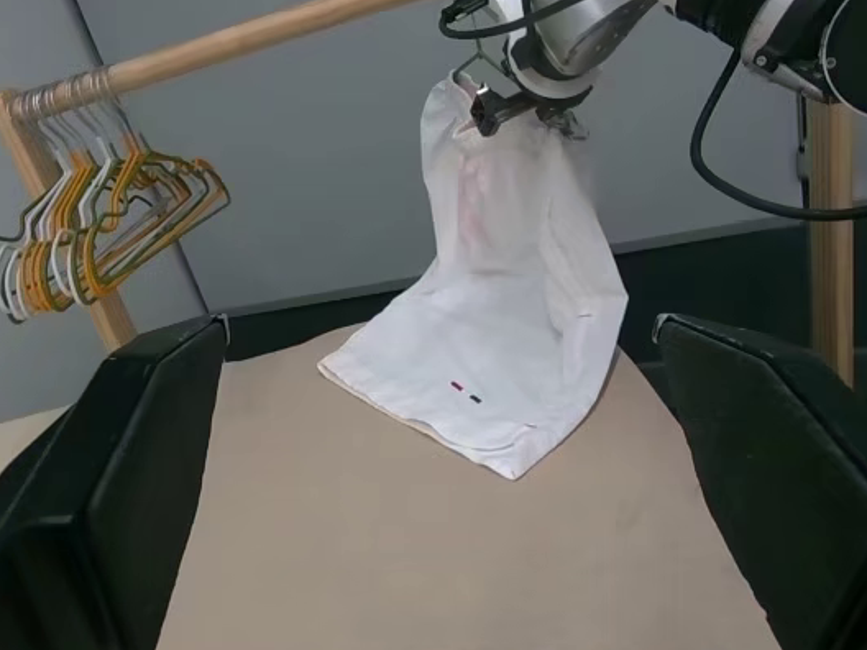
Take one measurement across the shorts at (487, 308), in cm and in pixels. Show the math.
Actual size ≈ 25.5 cm
Edges: (435, 439), (561, 128)
Size in the image = √((561 − 435)² + (439 − 128)²) = 336 px
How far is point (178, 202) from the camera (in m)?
0.672
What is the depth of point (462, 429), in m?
0.450
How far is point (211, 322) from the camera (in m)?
0.098
